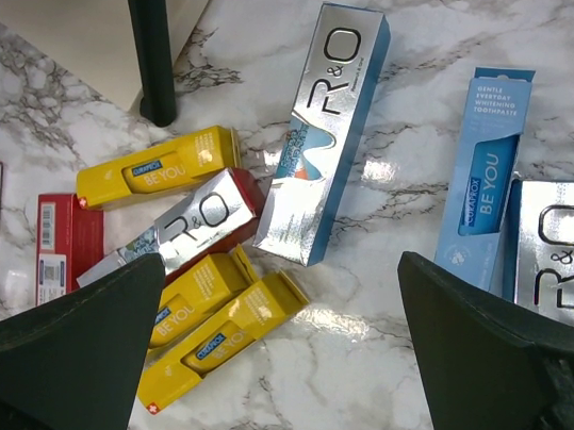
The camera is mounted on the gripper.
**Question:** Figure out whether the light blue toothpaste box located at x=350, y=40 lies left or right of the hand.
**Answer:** right

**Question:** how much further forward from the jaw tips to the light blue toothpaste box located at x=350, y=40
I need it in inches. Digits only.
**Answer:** 7.7

